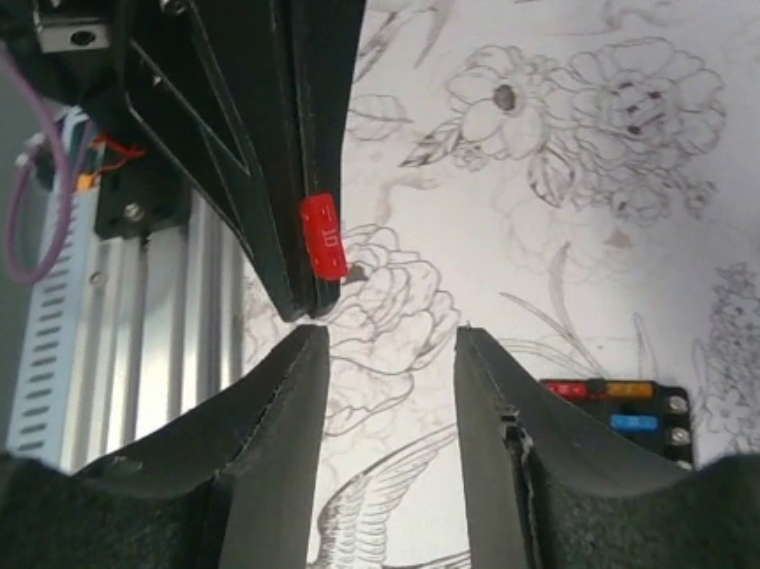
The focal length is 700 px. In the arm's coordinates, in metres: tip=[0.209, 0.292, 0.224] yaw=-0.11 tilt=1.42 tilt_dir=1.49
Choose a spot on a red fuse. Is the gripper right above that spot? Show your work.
Red fuse: pixel (318, 208)
Spot straight below the gripper: (496, 521)
Error right in the picture ≈ -0.011 m
Error up in the picture ≈ 0.031 m
Picture right, in the arm's axes = (cos(yaw), sin(yaw)) = (cos(-0.11), sin(-0.11)) = (0.994, -0.110)
Picture up, in the arm's axes = (-sin(yaw), cos(yaw)) = (0.110, 0.994)
Move = error right × picture right + error up × picture up = -0.011 × (0.994, -0.110) + 0.031 × (0.110, 0.994) = (-0.008, 0.032) m
Goal = tip + move = (0.209, 0.292) + (-0.008, 0.032) = (0.201, 0.324) m
Length of the move = √((-0.008)² + 0.032²) = 0.033 m
Lined up (within 0.02 m)? 0.033 ≥ 0.02, so no
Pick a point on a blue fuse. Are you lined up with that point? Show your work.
Blue fuse: pixel (651, 428)
Spot straight below the gripper: (496, 521)
Error right in the picture ≈ 0.075 m
Error up in the picture ≈ 0.030 m
Picture right, in the arm's axes = (cos(yaw), sin(yaw)) = (cos(-0.11), sin(-0.11)) = (0.994, -0.110)
Picture up, in the arm's axes = (-sin(yaw), cos(yaw)) = (0.110, 0.994)
Move = error right × picture right + error up × picture up = 0.075 × (0.994, -0.110) + 0.030 × (0.110, 0.994) = (0.078, 0.022) m
Goal = tip + move = (0.209, 0.292) + (0.078, 0.022) = (0.287, 0.314) m
Length of the move = √(0.078² + 0.022²) = 0.081 m
Lined up (within 0.02 m)? 0.081 ≥ 0.02, so no
